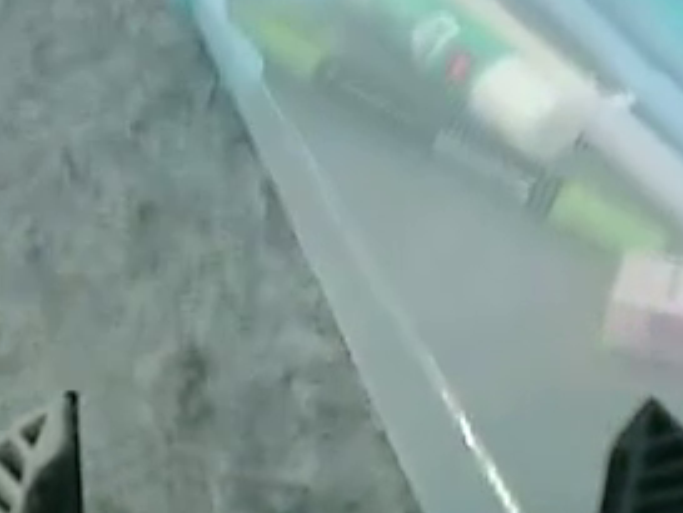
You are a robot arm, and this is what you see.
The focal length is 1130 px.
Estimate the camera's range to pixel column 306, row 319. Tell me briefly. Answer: Pixel column 306, row 319 sits about 256 mm away.
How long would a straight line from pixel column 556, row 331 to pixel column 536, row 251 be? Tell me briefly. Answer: Straight line: 24 mm.
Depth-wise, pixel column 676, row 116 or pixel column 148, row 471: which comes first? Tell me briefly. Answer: pixel column 148, row 471
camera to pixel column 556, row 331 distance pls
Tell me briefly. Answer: Pixel column 556, row 331 sits about 255 mm away.
